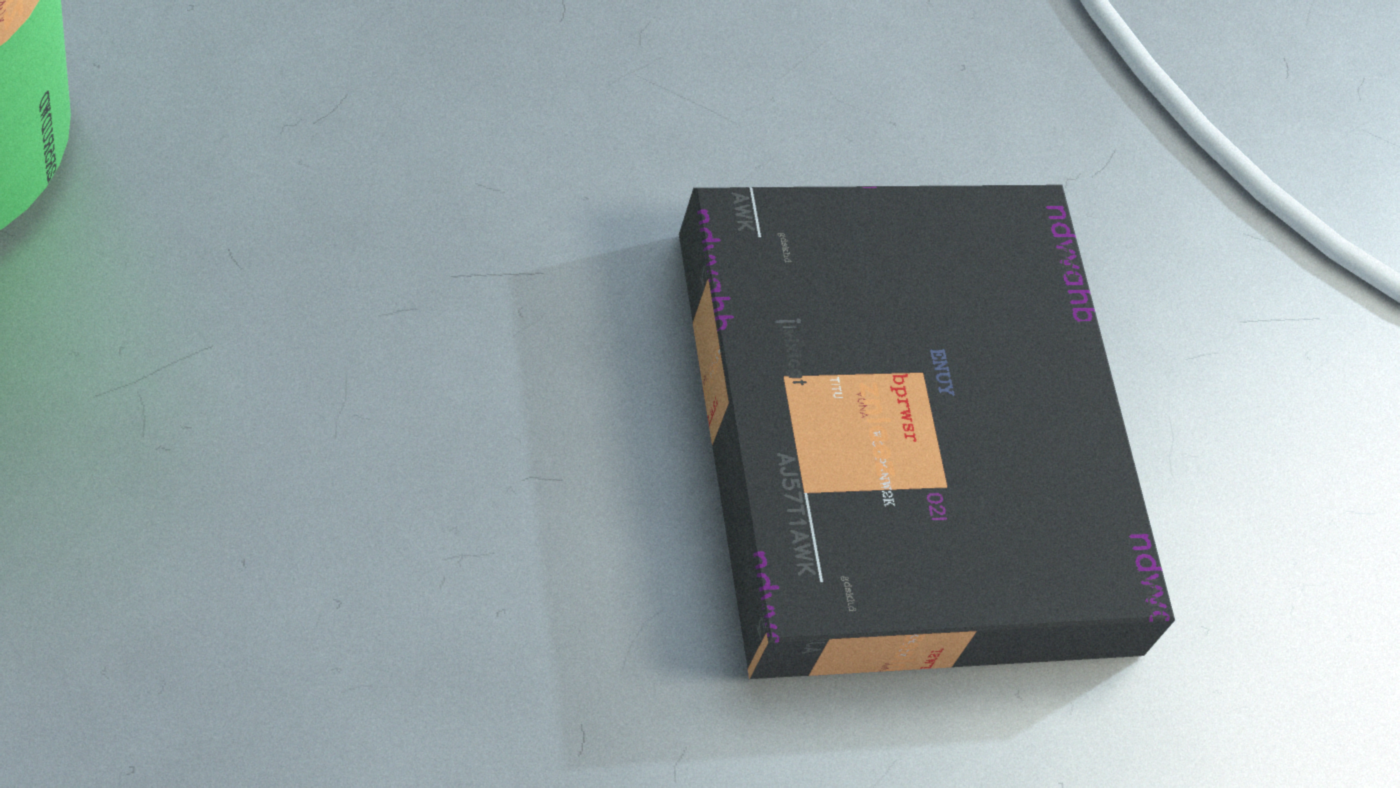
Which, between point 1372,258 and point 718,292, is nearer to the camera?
point 718,292

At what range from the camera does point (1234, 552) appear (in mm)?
548

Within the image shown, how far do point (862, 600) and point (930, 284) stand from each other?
0.287 feet

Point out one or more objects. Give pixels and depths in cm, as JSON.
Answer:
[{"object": "box", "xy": [916, 430], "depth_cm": 52.3}]

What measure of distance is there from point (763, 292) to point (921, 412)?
47 mm

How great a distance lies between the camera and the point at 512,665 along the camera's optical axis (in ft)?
1.637

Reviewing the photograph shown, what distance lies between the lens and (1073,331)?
545mm

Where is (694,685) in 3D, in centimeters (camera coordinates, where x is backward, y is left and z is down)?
(-50.5, 0.1, 6.5)

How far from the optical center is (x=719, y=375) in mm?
526

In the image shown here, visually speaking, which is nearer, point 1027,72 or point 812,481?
point 812,481

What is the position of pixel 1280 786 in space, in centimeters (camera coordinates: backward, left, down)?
(-51.9, -13.3, 9.0)

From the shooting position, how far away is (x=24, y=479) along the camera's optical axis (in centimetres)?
50.0

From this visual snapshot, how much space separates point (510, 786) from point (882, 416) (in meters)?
0.120

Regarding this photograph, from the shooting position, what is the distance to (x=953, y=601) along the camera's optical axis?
502mm

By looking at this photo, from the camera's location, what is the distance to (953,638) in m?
0.502

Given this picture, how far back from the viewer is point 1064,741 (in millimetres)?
514

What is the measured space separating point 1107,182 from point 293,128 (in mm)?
212

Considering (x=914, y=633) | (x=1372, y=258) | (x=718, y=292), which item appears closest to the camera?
(x=914, y=633)
